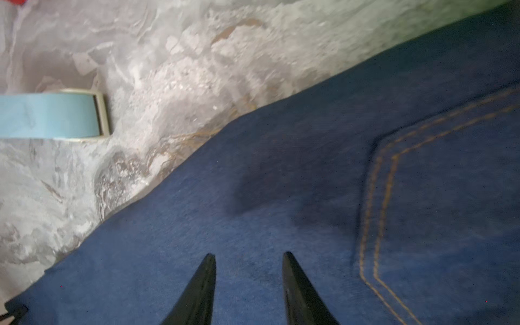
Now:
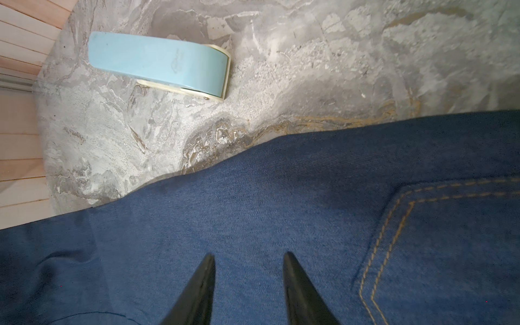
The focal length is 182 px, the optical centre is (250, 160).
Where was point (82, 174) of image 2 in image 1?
[12, 239]
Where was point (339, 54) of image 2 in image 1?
[186, 73]
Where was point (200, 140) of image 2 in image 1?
[105, 177]
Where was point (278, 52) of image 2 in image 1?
[140, 79]
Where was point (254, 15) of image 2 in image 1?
[110, 45]
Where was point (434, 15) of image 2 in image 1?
[241, 27]
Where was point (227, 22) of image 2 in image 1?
[90, 56]
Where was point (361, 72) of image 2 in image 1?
[207, 87]
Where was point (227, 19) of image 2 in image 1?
[89, 54]
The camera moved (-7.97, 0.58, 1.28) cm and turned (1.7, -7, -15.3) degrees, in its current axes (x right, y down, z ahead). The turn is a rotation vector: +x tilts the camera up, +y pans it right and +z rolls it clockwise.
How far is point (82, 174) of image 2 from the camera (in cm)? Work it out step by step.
Match in image 1: (12, 239)
Lens distortion: small
Corrected for the turn = (12, 239) rotated by (-1.7, 7, 15.3) degrees = (52, 179)
Disparity in x = 52 - 82 = -30 px
Pixels from centre = 52 - 250 = -198 px
Depth = (focal length × move right - pixels from centre × move ahead) / disparity = (182 × (-7.97) - (-198) × 1.28) / (-30) = (-1450.54 - (-253.44)) / (-30) = -1197.1 / (-30) = 39.9 cm
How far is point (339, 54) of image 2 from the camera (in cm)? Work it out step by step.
Match in image 1: (186, 73)
Lens distortion: small, but non-square pixels can throw off triangulation
Depth by eye ≈ 13.4 cm
